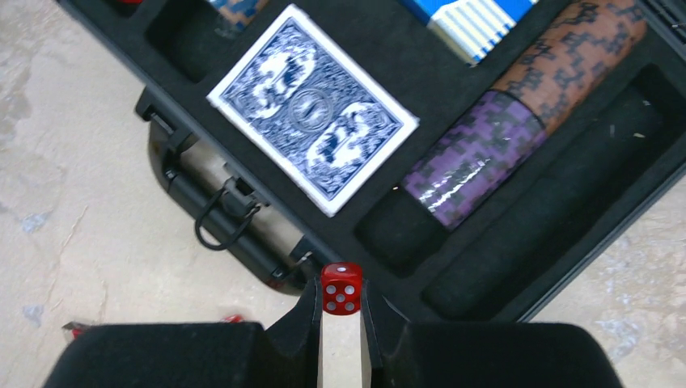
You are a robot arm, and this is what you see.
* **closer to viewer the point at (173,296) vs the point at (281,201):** The point at (281,201)
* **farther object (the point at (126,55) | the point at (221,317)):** The point at (221,317)
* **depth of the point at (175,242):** 254 millimetres
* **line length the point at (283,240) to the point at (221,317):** 75 millimetres
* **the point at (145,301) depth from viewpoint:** 259 millimetres
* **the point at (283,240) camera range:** 250 millimetres
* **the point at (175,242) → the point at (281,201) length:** 111 millimetres
